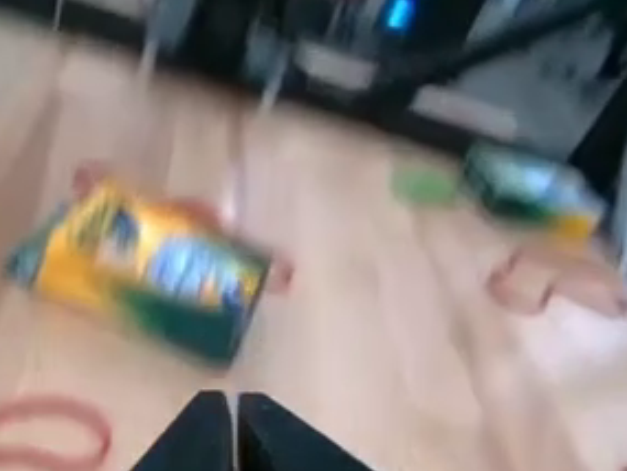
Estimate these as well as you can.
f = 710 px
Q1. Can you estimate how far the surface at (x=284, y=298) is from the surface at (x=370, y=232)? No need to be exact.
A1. 129 millimeters

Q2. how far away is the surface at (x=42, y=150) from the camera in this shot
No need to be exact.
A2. 421 millimeters

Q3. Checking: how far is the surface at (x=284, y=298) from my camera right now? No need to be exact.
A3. 394 millimeters

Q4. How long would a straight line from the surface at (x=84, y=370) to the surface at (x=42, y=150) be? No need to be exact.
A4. 188 millimeters

